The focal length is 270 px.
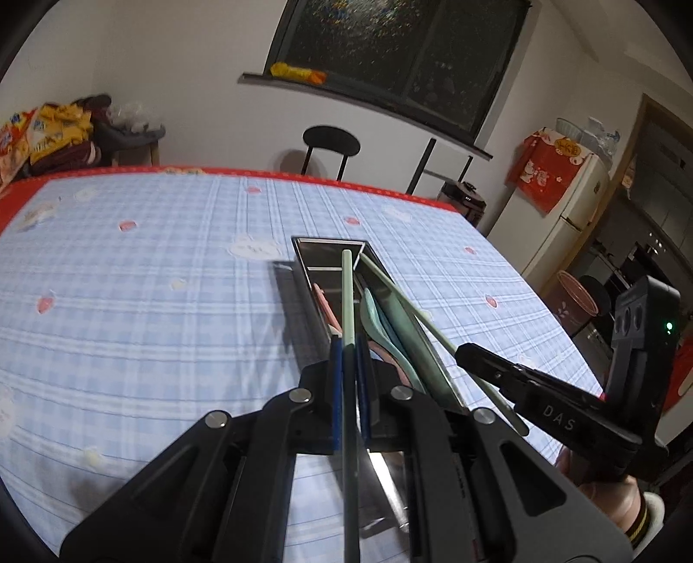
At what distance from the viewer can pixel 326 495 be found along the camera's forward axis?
0.140 meters

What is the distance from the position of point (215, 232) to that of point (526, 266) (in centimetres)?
184.7

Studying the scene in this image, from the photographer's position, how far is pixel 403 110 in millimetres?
1216

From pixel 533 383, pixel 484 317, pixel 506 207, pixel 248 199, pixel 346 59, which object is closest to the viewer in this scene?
pixel 533 383

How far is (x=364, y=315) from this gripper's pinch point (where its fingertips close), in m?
0.123

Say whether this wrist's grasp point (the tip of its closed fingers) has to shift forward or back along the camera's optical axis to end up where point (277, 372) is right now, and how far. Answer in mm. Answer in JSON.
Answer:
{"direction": "forward", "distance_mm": 76}

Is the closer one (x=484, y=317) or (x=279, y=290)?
(x=279, y=290)

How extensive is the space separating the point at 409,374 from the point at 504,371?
89 mm

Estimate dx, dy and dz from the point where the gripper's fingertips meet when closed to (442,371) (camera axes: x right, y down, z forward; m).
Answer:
(0.082, 0.044, 0.075)

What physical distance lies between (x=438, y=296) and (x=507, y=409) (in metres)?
0.238

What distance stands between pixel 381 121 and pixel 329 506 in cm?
143.0

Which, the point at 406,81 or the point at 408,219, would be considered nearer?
the point at 408,219

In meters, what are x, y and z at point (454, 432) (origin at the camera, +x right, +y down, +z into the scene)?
(0.034, 0.048, 0.068)

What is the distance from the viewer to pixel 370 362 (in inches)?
3.92

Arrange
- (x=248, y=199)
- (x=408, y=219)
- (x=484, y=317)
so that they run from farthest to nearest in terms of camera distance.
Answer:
1. (x=408, y=219)
2. (x=248, y=199)
3. (x=484, y=317)

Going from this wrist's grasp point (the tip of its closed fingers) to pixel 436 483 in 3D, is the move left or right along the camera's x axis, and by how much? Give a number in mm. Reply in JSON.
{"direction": "right", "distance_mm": 21}

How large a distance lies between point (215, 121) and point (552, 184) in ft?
6.403

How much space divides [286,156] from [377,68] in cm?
68.3

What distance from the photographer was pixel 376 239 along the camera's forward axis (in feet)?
1.395

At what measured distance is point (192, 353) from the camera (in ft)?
0.621

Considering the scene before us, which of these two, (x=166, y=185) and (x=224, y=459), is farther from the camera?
(x=166, y=185)

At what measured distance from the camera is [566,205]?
119.9 cm

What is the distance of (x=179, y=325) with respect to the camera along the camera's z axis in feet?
0.666

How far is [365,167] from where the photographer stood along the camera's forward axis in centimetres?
134.6

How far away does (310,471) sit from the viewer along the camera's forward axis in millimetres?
151

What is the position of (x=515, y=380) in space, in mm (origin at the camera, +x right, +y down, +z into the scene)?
(101, 61, 128)

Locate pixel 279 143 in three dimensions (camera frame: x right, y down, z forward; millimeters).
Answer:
(-312, -630, 1108)
